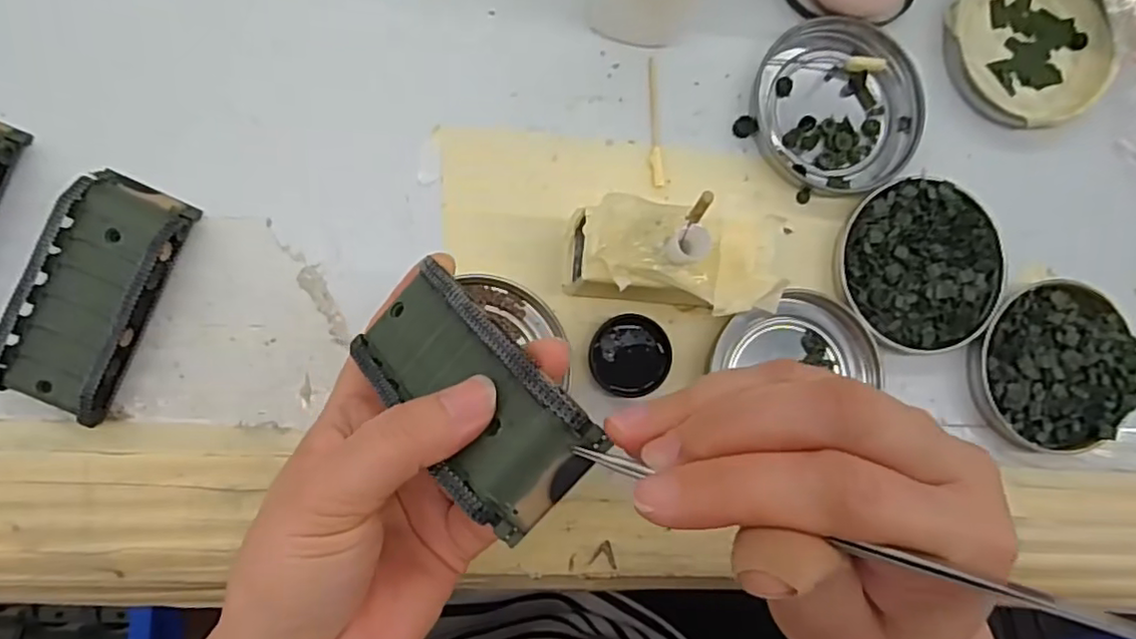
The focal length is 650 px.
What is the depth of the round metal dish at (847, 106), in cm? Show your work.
Edge pixels: (836, 17), (836, 197)
Real size ≈ 8.3 cm
Size in the image = 197 - 17 = 180 px
Depth = focal length × real size / size in the image = 650 × 8.3 / 180 = 30.0 cm
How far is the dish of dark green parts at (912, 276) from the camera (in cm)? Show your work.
Edge pixels: (922, 178), (922, 354)
Real size ≈ 8.1 cm
Size in the image = 354 - 178 = 176 px
Depth = focal length × real size / size in the image = 650 × 8.1 / 176 = 29.9 cm
